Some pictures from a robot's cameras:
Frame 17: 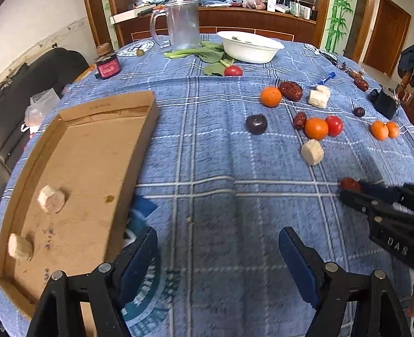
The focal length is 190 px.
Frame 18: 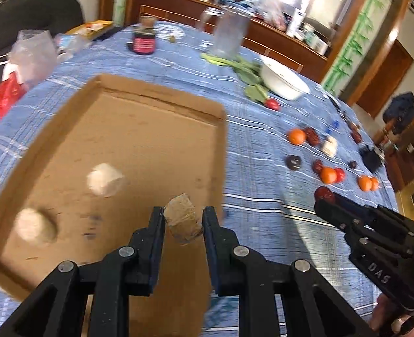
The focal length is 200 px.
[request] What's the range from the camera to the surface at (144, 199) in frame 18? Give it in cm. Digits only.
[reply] 20.3
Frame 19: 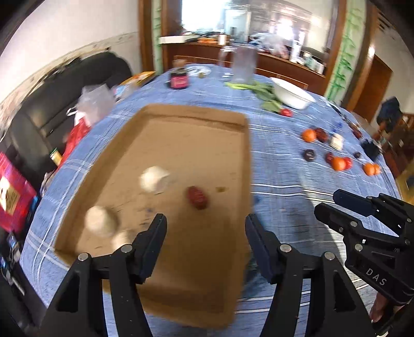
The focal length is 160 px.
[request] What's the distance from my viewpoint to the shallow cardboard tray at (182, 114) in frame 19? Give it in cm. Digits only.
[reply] 28.7
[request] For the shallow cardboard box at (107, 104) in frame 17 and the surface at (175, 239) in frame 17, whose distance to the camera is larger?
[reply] shallow cardboard box at (107, 104) in frame 17
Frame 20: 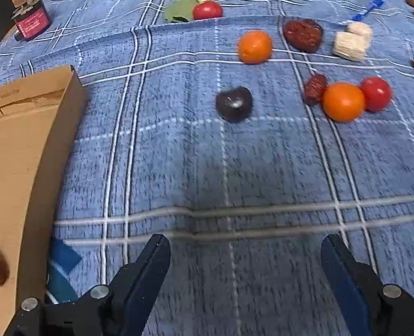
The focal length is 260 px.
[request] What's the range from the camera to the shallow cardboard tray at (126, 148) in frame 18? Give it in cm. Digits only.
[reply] 23.1
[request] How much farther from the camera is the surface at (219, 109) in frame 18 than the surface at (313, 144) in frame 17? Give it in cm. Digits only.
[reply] 10.5
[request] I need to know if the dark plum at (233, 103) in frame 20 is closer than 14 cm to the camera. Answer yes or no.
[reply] No.
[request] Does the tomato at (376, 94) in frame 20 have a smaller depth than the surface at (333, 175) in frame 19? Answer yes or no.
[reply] Yes.
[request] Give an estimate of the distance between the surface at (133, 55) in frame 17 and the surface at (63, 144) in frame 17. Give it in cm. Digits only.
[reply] 36.5
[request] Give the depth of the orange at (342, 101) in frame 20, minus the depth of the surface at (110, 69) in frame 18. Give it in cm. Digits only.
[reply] -12.8
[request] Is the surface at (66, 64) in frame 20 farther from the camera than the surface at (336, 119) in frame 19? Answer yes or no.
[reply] No.
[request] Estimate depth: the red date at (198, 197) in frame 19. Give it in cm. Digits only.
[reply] 18.2
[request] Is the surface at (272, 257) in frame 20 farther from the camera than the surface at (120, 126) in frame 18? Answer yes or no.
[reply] No.
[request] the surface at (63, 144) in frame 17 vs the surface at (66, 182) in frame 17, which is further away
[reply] surface at (63, 144) in frame 17
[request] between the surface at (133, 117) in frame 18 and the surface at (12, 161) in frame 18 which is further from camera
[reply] surface at (133, 117) in frame 18
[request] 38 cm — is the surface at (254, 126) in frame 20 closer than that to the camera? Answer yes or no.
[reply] Yes.
